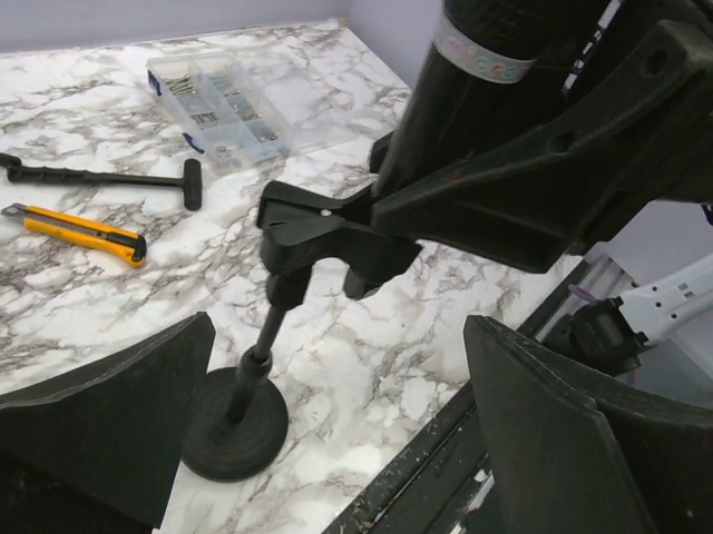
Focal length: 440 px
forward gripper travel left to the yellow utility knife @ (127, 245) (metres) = 0.25
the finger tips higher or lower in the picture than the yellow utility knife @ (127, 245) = lower
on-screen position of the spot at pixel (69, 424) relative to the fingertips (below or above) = below
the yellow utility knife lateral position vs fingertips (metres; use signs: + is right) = -0.25
